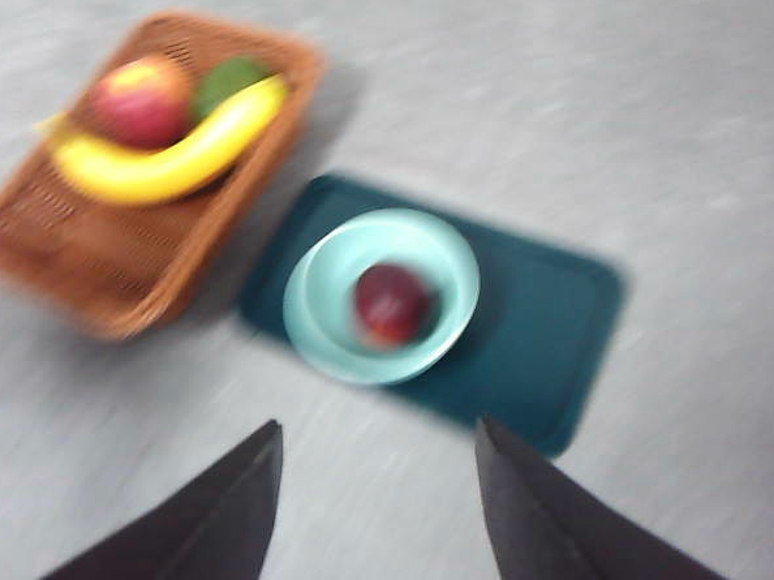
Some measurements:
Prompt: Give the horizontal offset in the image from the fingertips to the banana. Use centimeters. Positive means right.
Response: -21.3

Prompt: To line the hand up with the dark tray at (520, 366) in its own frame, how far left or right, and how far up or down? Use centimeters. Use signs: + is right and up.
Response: 10.0, -12.2

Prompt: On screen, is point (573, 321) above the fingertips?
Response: yes

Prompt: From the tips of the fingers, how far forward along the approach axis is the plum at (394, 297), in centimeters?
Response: 25.4

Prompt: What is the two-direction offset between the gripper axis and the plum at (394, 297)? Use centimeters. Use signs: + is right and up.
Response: 1.1, -6.8

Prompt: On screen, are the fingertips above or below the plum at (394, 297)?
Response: below

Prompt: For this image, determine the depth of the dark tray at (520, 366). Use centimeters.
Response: 41.0

